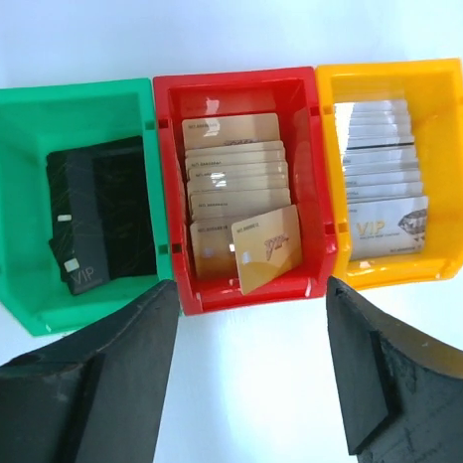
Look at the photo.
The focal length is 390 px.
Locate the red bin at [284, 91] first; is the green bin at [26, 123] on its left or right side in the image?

left

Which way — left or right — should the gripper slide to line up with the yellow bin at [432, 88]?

right

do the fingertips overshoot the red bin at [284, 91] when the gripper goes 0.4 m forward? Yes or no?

yes

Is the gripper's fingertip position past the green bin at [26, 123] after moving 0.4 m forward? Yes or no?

yes

